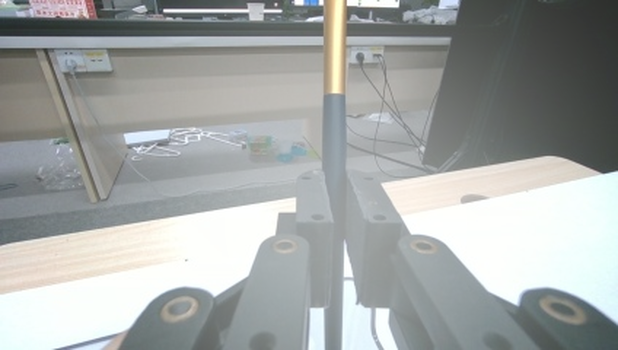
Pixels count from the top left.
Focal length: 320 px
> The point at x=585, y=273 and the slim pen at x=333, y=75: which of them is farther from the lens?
the point at x=585, y=273
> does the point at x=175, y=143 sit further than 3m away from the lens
no
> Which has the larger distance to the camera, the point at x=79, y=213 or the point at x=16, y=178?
the point at x=16, y=178
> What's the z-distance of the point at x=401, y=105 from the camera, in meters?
about 1.64m
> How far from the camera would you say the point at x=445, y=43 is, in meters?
about 1.51m
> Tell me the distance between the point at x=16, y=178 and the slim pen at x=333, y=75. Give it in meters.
about 2.24m
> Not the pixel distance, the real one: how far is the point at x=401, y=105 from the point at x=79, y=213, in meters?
about 1.65m
